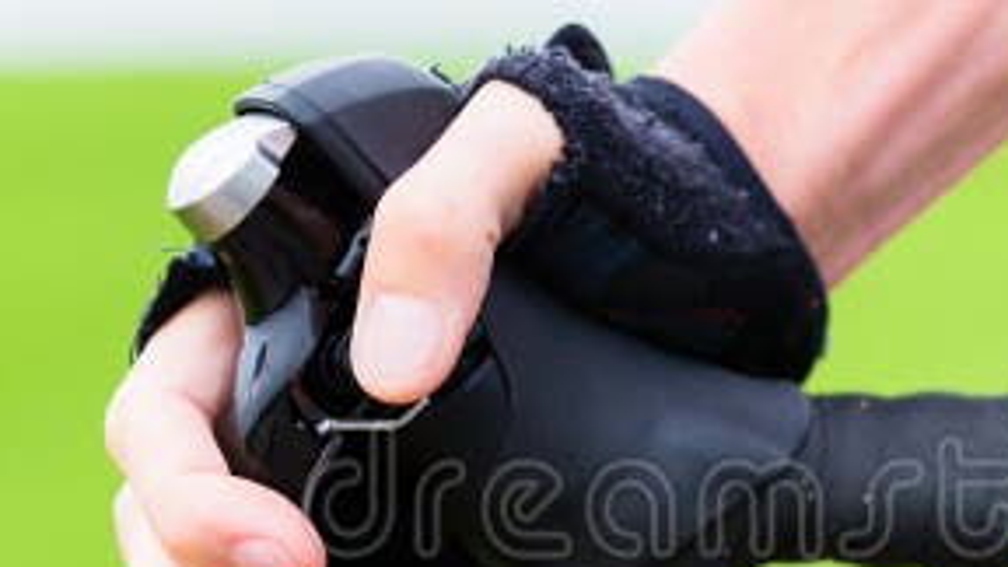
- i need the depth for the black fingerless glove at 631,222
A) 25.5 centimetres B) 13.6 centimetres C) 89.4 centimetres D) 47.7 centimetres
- C)
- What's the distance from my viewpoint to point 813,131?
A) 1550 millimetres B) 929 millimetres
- B)
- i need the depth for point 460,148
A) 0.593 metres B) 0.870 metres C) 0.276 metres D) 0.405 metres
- B)
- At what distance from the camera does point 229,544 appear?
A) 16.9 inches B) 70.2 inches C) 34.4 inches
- C)
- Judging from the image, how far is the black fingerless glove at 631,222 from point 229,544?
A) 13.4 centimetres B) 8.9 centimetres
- B)
